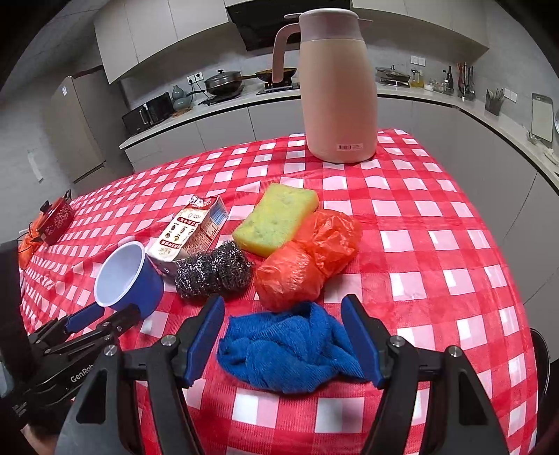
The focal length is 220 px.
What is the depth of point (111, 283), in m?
0.196
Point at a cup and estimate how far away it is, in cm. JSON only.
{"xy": [126, 278], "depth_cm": 22.1}
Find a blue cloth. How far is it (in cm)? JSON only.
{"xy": [292, 351], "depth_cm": 12.0}
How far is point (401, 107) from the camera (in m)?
1.146
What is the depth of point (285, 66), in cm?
141.9
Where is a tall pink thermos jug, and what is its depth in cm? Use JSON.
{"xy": [336, 79], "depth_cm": 22.5}
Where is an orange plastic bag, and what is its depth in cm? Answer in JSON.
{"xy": [293, 274], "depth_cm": 14.4}
